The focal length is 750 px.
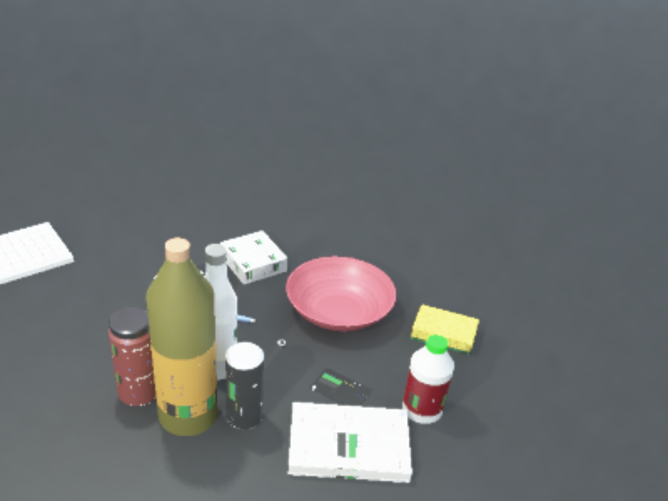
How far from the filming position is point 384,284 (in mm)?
1347

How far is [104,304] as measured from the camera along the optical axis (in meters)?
1.299

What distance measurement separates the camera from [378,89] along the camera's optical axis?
2.112 m

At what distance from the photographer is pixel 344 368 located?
122.1 cm

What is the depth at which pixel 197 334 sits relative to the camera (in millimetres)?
974

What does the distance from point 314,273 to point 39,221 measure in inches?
22.35

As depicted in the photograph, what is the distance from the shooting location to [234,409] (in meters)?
1.072

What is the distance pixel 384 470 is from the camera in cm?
103.4

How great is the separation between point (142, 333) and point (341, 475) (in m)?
0.342

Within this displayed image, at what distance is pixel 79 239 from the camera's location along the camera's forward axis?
144.6cm

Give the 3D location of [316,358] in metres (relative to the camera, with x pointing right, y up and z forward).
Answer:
(-0.029, -0.178, 1.234)

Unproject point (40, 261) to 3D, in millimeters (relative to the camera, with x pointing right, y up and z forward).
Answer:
(-531, -20, 1355)

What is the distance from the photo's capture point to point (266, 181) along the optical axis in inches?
65.94

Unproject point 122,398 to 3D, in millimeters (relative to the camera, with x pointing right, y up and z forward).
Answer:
(-317, -221, 1109)
